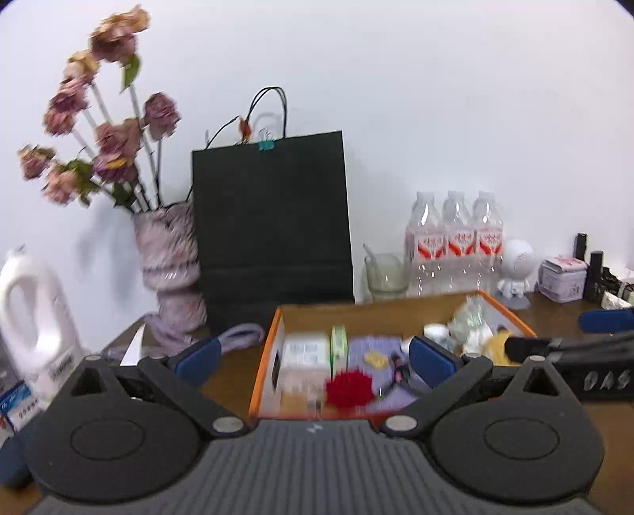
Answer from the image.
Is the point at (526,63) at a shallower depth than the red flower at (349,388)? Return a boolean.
False
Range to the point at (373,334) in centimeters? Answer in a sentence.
The range from the camera to the point at (373,334) is 44.3 cm.
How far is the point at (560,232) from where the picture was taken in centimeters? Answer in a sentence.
The z-distance from the camera to the point at (560,232) is 50.2 cm.
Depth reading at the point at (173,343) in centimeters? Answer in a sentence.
The point at (173,343) appears at a camera distance of 46.9 cm.
